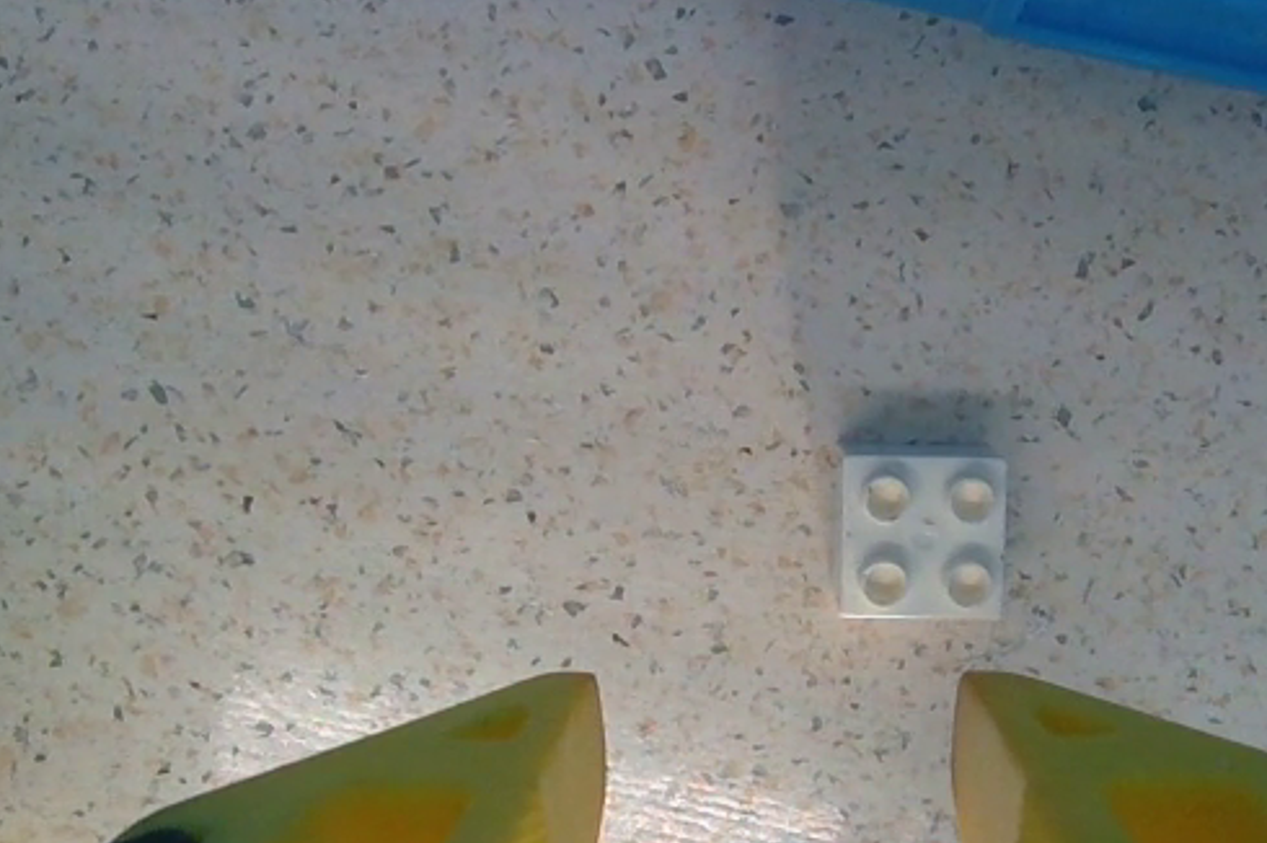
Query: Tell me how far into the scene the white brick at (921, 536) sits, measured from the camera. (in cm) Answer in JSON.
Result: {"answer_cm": 19.4}
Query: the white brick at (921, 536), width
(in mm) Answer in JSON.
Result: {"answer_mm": 32}
